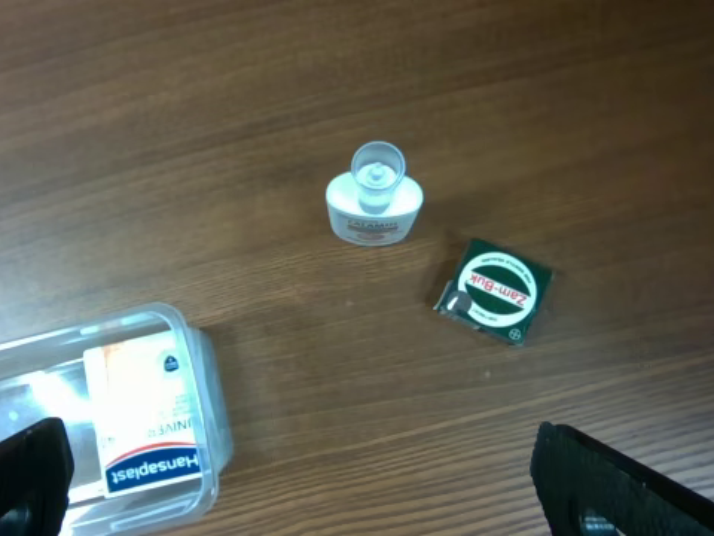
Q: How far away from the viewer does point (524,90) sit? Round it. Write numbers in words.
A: seventeen inches
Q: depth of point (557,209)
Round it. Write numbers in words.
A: sixteen inches
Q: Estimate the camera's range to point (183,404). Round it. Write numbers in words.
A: thirteen inches
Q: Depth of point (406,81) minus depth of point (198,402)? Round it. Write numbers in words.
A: four inches
